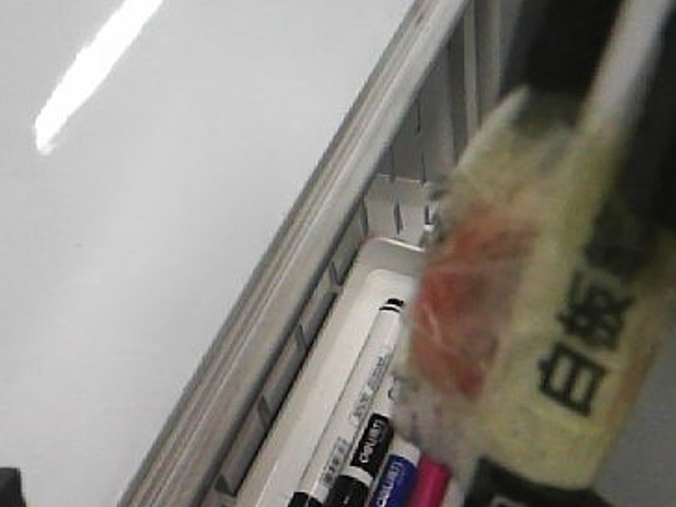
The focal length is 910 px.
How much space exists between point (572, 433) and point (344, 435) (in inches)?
12.51

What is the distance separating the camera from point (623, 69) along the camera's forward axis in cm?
9.1

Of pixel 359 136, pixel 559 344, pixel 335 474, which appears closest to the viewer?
pixel 559 344

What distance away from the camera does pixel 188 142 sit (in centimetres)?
26.8

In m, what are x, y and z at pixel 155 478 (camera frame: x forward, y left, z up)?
(0.234, 0.047, -0.058)

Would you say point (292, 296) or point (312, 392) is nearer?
point (292, 296)

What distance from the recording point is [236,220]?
0.894 ft

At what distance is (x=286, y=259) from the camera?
0.914 ft

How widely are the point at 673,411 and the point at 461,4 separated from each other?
3.240 feet

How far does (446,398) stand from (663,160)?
0.112 feet

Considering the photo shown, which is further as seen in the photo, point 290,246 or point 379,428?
point 379,428

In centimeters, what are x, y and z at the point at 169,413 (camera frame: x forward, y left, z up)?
(24.3, 4.5, -4.3)

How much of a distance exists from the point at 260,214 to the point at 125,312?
2.21 inches

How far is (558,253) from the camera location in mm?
93

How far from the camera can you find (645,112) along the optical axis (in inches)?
3.52

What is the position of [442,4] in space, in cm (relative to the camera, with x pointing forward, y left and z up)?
(35.2, -3.9, 9.4)

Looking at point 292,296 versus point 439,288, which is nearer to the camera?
point 439,288

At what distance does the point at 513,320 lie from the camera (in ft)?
0.314

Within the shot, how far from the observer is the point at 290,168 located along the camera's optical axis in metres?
0.290

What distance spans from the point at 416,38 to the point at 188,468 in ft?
0.596

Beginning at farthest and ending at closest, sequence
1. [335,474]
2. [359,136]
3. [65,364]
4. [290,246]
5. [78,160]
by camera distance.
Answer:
[335,474] → [359,136] → [290,246] → [78,160] → [65,364]

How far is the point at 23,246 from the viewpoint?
0.241m

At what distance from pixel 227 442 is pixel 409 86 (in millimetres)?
147
